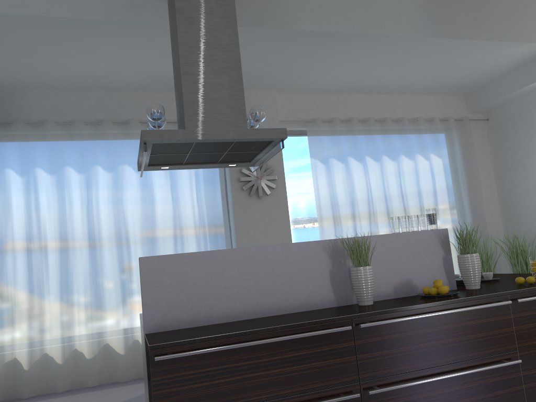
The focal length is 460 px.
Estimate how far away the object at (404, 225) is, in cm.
338.1
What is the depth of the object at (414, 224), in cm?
340.5
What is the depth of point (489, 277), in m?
3.724
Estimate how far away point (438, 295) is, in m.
3.061
